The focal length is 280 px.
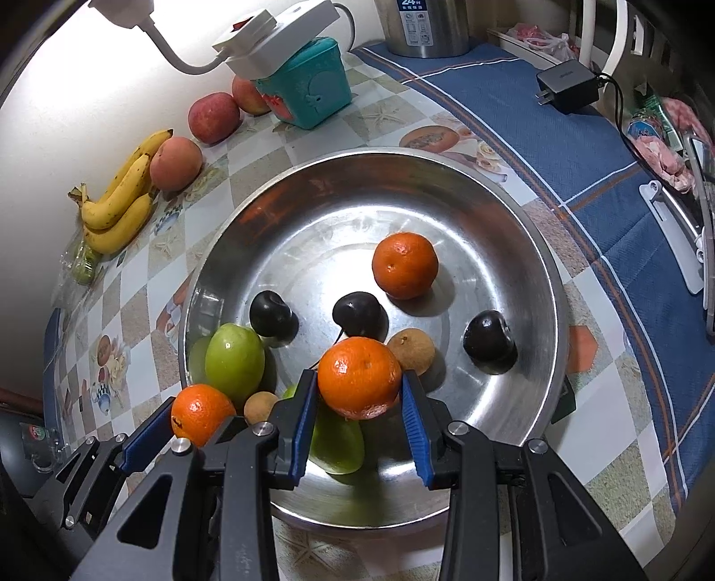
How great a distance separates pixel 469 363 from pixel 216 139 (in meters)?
0.38

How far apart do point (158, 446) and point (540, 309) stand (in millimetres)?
218

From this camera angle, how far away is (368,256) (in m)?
0.18

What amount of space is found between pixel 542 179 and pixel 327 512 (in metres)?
0.26

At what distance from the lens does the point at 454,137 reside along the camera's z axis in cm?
18.7

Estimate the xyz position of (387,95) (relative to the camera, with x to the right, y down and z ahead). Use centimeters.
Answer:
(3.4, -22.7, 22.8)

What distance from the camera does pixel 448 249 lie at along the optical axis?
0.16m

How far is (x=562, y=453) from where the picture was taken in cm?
10.8

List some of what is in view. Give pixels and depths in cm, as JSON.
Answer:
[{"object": "blue cloth", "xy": [559, 148], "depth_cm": 16.1}, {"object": "steel bowl", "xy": [527, 250], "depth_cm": 12.2}, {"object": "loose orange", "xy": [405, 266], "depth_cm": 13.5}]

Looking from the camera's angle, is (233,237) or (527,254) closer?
(527,254)

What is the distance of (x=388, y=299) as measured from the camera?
0.17 meters

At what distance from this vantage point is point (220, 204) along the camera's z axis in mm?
234

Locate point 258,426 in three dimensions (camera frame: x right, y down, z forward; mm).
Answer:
(-31, 38, 77)

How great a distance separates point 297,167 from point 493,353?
173 millimetres

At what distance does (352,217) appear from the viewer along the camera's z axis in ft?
0.61

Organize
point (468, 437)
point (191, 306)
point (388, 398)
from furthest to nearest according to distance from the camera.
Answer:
point (191, 306) → point (388, 398) → point (468, 437)

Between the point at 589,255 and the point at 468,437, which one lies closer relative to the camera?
the point at 468,437

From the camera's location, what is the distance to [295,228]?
193 millimetres
